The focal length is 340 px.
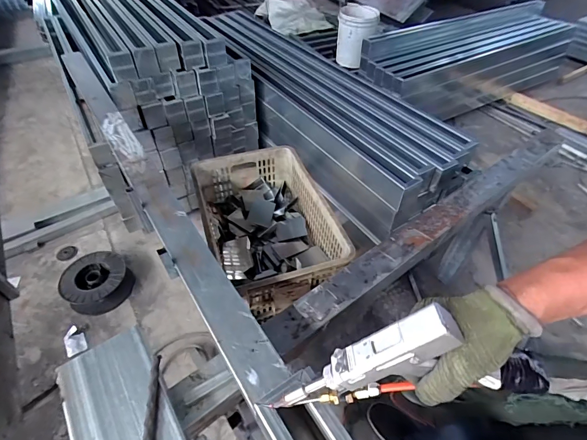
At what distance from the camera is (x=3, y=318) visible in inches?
26.55

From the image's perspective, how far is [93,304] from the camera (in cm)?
135.6

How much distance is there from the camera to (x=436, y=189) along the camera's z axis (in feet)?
3.822

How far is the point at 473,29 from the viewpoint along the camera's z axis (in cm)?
224.9

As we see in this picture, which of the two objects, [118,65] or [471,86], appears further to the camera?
[471,86]

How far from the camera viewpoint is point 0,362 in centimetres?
58.8

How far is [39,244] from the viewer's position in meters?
1.571

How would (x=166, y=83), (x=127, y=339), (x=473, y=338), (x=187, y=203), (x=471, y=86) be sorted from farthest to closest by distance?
(x=471, y=86) → (x=187, y=203) → (x=166, y=83) → (x=127, y=339) → (x=473, y=338)

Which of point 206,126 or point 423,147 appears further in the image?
point 206,126

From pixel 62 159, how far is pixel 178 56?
3.929ft

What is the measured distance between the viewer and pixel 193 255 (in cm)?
71.5

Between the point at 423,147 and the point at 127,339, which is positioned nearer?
the point at 127,339

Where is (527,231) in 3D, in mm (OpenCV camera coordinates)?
(1253, 63, 1810)

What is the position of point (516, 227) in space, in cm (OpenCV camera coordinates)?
(120.5, 4.1, 182.6)

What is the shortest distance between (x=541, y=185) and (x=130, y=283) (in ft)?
7.277

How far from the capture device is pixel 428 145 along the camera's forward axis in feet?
3.770

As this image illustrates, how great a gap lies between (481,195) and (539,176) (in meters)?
1.285

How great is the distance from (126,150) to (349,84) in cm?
94.8

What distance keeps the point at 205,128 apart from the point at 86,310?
2.910 feet

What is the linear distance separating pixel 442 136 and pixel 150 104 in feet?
3.548

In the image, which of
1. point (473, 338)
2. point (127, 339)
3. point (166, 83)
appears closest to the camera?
point (473, 338)

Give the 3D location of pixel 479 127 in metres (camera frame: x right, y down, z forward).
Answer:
(1.341, -0.664, 2.438)

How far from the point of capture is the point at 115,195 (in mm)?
1432
